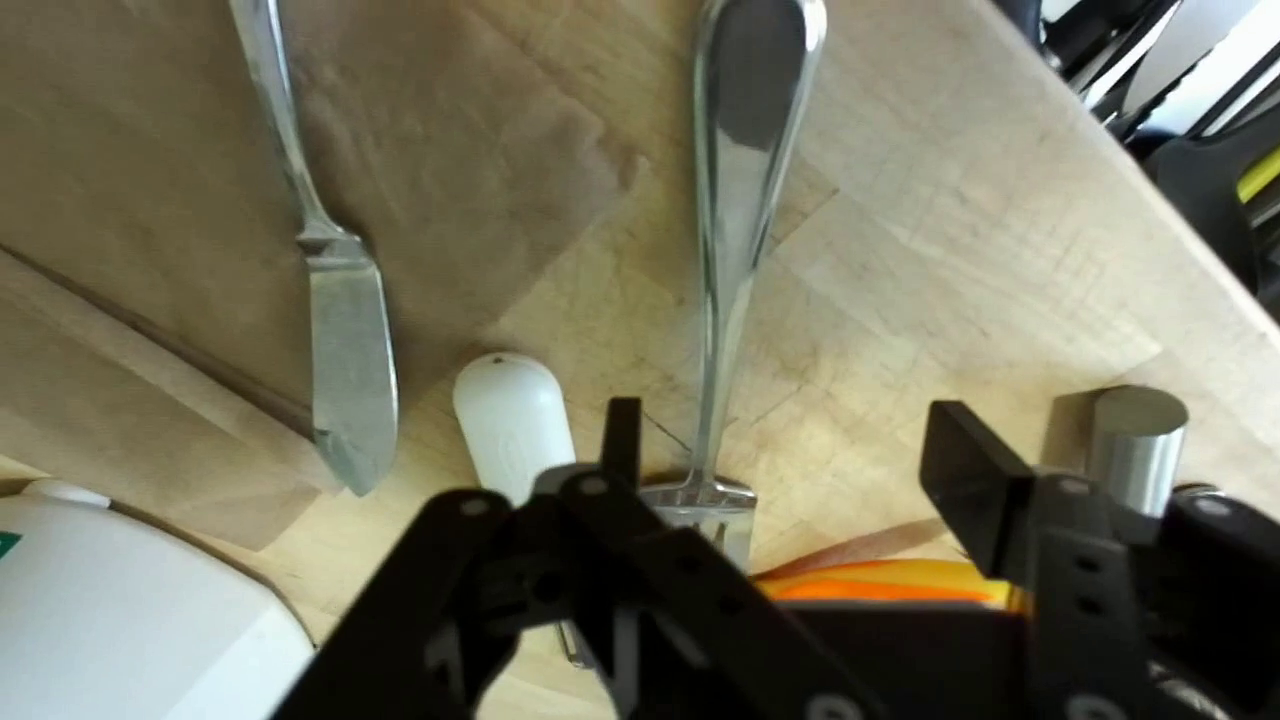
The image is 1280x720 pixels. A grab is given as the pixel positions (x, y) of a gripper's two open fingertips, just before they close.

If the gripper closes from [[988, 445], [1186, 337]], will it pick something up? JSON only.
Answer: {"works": false, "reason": "slips"}

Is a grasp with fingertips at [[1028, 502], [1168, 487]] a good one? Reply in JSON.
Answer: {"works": false, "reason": "misses"}

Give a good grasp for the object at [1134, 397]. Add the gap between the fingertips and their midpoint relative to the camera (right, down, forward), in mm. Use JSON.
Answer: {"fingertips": [[1040, 438], [1197, 416]], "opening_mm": 42, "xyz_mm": [136, 18, 212]}

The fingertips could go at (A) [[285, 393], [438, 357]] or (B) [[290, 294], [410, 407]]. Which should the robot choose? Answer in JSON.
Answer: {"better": "A", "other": "finger_hits_object"}

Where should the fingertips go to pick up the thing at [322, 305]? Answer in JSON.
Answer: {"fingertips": [[282, 382], [444, 407]]}

